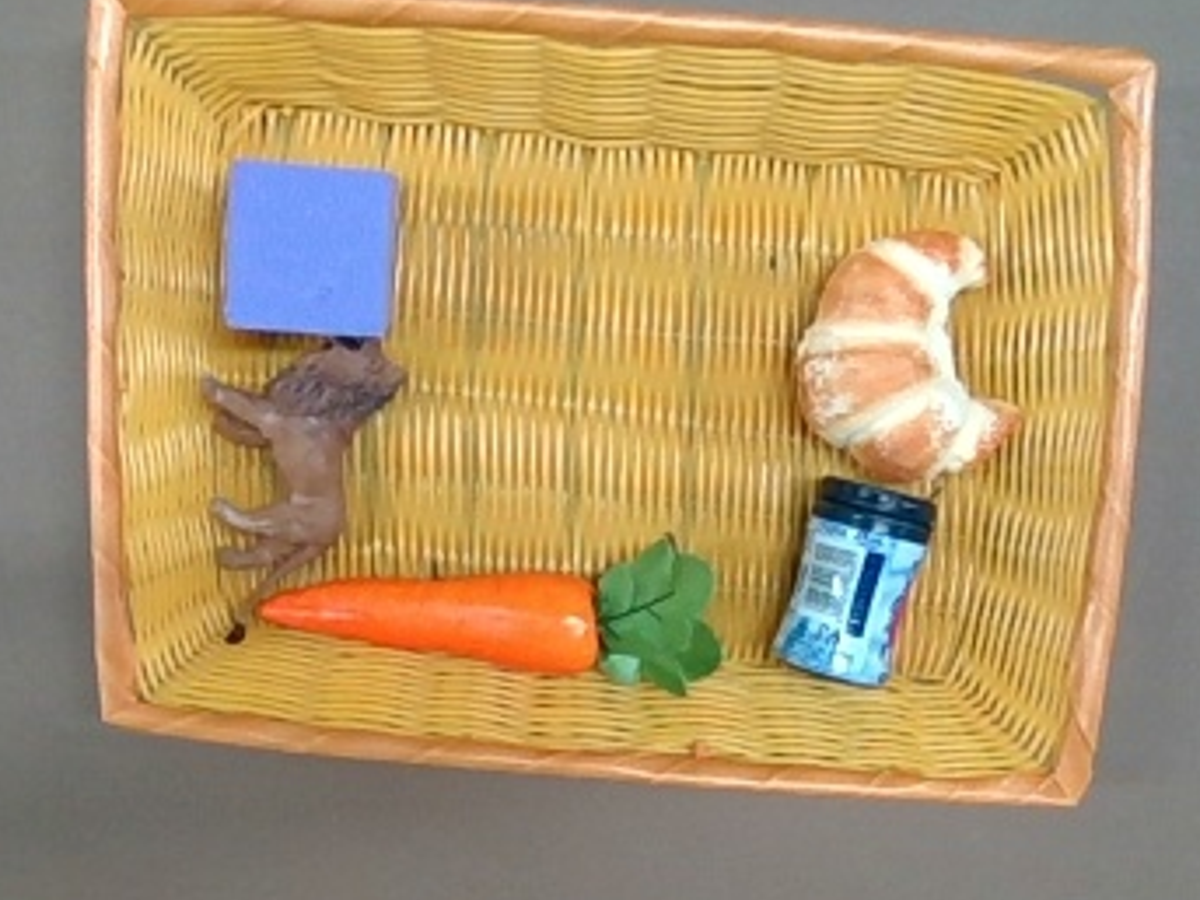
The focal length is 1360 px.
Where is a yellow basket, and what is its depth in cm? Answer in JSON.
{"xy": [1107, 435], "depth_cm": 51.4}
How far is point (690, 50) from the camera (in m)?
0.491
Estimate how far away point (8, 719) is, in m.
0.593
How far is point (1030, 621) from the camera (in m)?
0.549
